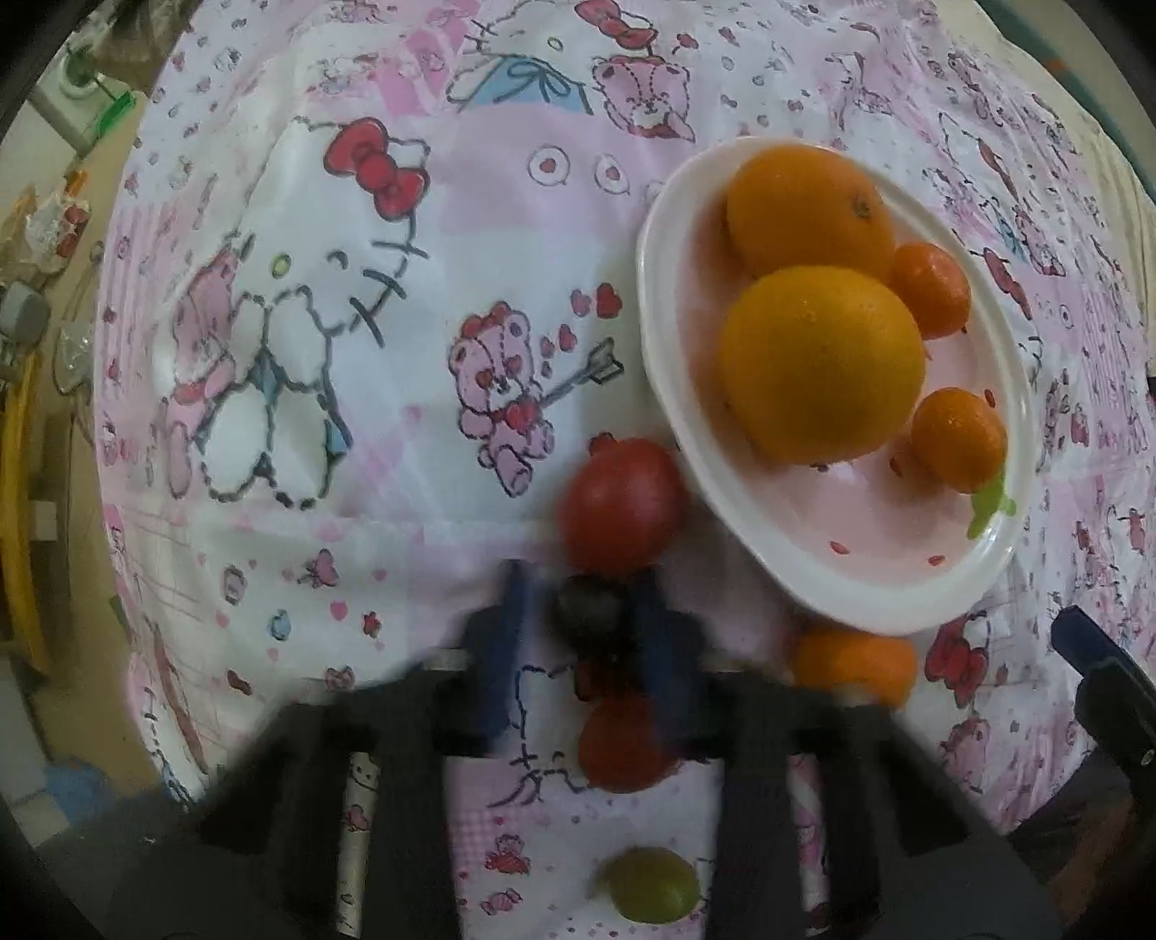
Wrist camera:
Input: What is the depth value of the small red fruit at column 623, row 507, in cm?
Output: Maybe 10.7 cm.
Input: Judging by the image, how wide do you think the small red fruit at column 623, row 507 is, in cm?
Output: I'd estimate 3.8 cm.
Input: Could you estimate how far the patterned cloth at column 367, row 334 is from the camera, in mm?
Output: Close to 110 mm.
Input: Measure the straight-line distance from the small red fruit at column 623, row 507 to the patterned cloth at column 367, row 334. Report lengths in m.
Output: Roughly 0.084 m.
